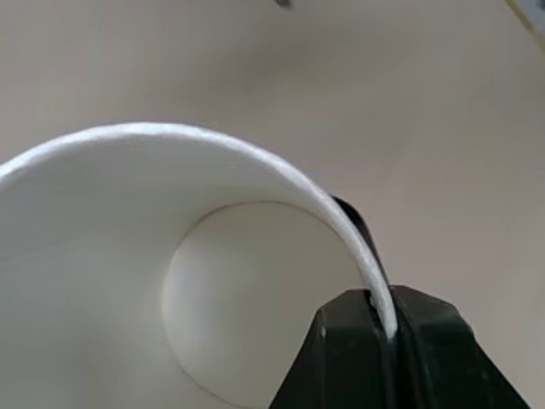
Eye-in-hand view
Operator: how far away is point (x=165, y=308) from point (x=423, y=323)
Measure in centimeters.
Robot: They're about 9 cm apart.
Operator: how far away is point (x=391, y=341) from point (x=196, y=362)
Measure in centimeters.
Robot: They're about 9 cm apart.
Operator: how far away is point (x=201, y=314) from point (x=207, y=274)
Measure in centimeters.
Robot: They're about 1 cm apart.
Operator: I'd like the distance from the camera to point (x=423, y=323). Measure in centimeters.
Robot: Estimated at 7 cm.
Operator: From this vantage point, how far off is point (x=231, y=358) in centimeters?
Robot: The camera is 15 cm from point (x=231, y=358).
Operator: What's the camera depth reading for point (x=165, y=308) in centimeters?
Robot: Close to 16 cm.
Operator: How far does the camera sit from point (x=207, y=274) in centimeters?
Robot: 15 cm or so.
Operator: Tell me by how much point (x=196, y=362) is farther from the camera than point (x=391, y=341). Measure in centimeters.
Robot: 8 cm behind.
